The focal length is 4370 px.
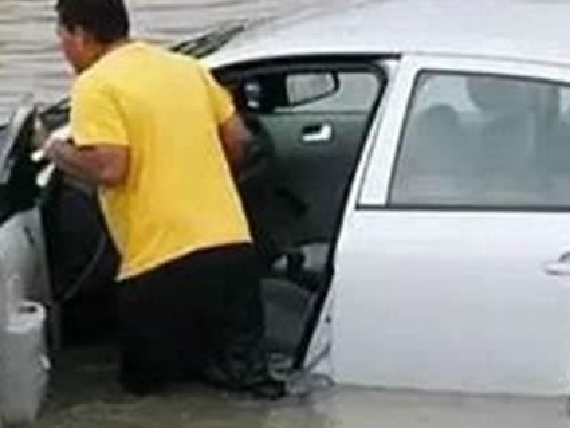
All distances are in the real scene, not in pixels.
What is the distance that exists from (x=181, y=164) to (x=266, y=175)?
120 centimetres

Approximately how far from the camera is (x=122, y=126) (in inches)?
566

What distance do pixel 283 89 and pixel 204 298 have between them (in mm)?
1335

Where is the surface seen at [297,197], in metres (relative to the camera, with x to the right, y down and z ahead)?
(0.04, -0.06, 15.87)

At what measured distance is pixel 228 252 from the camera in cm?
1462

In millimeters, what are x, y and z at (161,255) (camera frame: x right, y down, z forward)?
(-411, 139, 14566)

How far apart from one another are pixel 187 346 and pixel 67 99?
180 cm

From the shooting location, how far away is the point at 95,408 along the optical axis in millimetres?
15238

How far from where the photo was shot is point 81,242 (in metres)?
15.3

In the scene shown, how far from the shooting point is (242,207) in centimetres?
1498

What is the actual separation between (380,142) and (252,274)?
26.5 inches

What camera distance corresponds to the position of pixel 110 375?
15532 mm

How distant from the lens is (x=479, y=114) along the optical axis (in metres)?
14.4

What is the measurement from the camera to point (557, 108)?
1421 centimetres

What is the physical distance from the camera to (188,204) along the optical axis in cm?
1450

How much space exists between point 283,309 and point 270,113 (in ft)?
2.90

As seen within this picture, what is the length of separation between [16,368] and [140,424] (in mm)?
1002

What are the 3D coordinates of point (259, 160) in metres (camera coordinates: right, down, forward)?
(-0.09, -0.19, 15.27)
